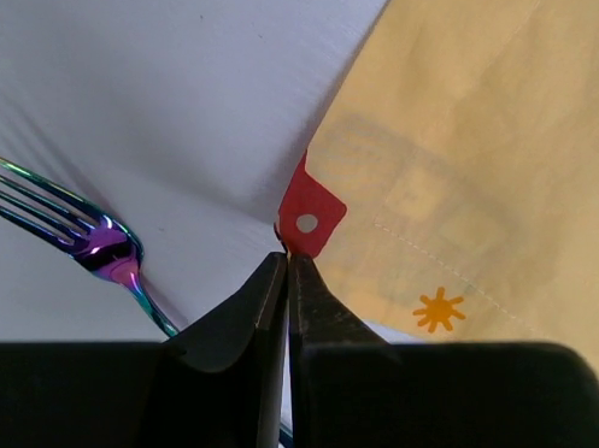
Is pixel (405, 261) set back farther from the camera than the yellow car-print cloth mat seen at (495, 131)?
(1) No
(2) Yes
2
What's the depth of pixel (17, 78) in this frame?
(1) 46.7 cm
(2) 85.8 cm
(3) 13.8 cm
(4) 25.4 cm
3
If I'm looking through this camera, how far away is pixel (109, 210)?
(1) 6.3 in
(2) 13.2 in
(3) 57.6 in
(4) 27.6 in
1
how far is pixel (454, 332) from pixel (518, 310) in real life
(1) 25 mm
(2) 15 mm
1
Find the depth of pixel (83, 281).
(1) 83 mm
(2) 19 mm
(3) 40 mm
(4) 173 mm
4
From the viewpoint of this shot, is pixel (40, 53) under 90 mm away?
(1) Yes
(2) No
2
